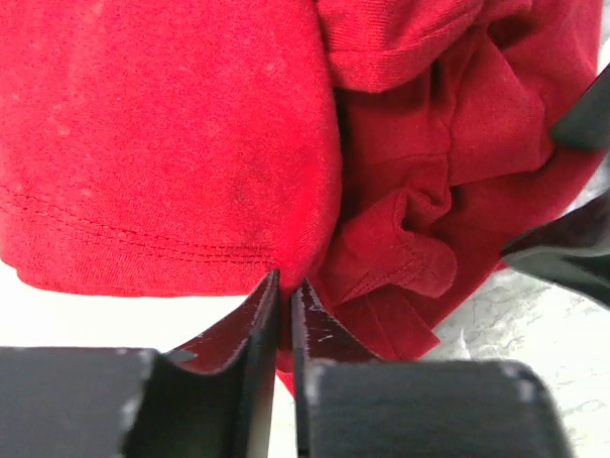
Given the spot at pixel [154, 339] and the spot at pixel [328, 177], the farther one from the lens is the spot at pixel [154, 339].
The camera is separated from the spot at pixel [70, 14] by 10.8 centimetres.
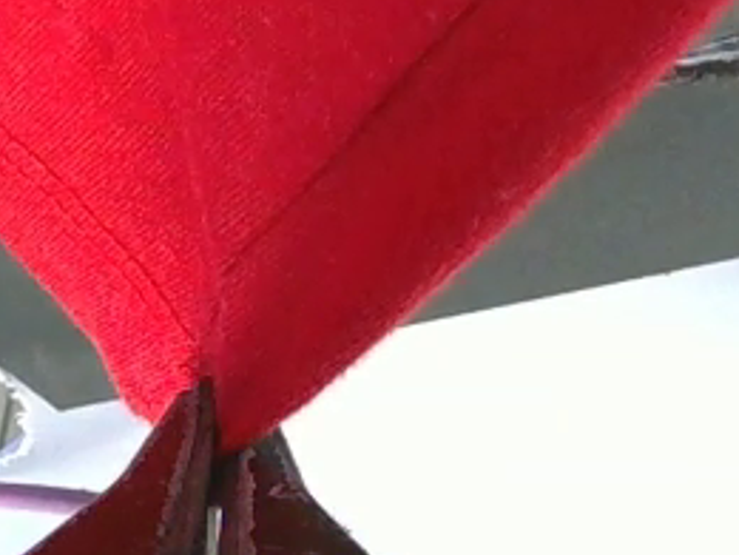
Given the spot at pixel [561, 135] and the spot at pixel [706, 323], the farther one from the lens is the spot at pixel [706, 323].
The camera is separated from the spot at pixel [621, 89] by 15.6 centimetres.
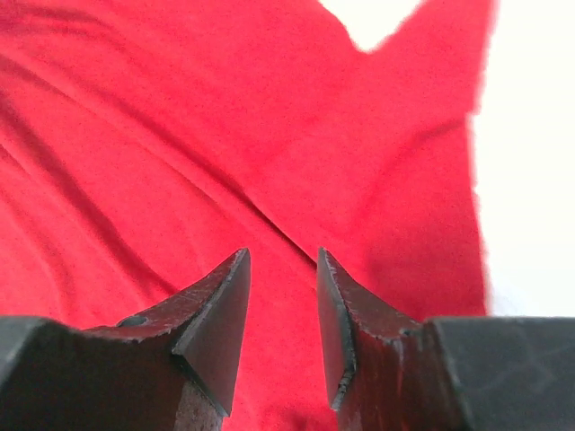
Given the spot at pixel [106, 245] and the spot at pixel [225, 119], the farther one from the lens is the spot at pixel [106, 245].
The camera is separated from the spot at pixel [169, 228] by 25.4 centimetres.
